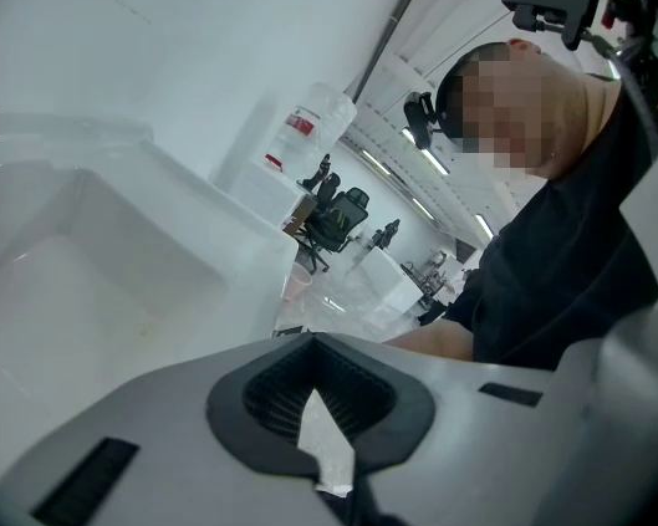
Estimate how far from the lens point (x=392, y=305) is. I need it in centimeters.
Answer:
387.6 centimeters
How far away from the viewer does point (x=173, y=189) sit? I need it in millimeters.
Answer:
285 millimeters
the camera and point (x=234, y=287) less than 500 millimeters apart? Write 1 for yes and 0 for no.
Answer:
1
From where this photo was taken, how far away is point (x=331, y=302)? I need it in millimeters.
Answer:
2197 millimeters
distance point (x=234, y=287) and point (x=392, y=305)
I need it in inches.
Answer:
158.7 inches
